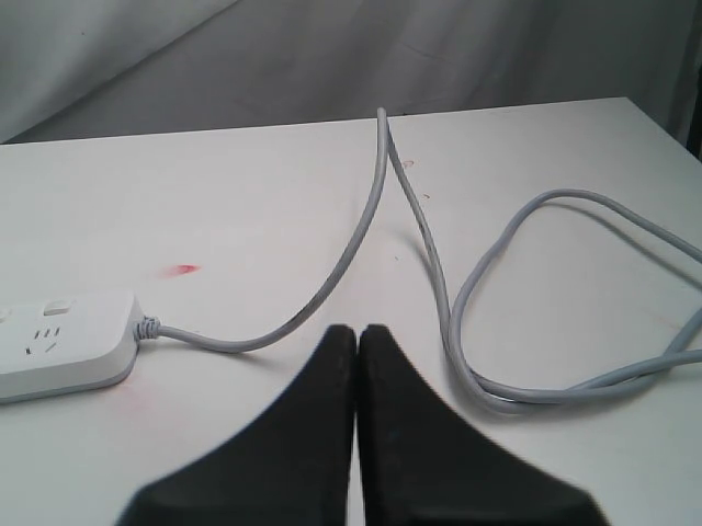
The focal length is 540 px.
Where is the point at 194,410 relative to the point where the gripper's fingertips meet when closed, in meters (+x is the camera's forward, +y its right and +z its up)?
(0.210, -0.096, -0.069)

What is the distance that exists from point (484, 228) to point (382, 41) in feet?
1.823

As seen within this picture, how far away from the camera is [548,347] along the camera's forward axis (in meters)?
0.351

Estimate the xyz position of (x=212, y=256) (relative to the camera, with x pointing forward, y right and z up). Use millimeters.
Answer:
(462, -117, -14)

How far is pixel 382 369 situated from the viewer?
94mm

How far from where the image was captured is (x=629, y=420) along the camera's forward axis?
303 millimetres

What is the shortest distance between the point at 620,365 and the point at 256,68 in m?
0.759

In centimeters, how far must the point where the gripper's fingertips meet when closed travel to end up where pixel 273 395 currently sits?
22.9

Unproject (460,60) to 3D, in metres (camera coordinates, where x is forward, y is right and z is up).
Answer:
(0.926, 0.188, 0.307)

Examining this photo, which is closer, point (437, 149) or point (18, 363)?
point (18, 363)

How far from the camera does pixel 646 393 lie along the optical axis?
316 mm

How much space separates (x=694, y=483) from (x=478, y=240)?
0.227 m

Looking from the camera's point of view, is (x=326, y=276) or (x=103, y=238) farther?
(x=103, y=238)

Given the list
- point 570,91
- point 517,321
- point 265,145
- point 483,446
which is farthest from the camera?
point 570,91

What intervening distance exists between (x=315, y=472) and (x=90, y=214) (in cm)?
54.2

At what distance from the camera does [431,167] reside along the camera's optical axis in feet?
1.855

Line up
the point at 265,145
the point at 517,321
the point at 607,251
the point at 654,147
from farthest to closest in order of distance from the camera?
the point at 265,145, the point at 654,147, the point at 607,251, the point at 517,321

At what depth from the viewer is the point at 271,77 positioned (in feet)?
3.038

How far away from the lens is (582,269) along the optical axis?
16.24 inches

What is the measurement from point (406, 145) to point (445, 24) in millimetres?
387

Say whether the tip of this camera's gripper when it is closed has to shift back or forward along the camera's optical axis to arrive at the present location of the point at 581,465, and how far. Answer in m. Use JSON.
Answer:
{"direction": "forward", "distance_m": 0.164}

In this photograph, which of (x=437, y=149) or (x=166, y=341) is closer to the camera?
(x=166, y=341)

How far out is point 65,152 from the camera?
2.179 feet

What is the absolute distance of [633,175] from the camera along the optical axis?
20.29 inches

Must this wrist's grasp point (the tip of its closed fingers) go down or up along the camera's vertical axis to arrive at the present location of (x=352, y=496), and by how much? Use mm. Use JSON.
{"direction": "down", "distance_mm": 98}

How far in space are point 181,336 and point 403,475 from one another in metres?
0.339

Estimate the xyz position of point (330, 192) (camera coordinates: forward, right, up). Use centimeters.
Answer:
(53.9, -1.9, 4.8)
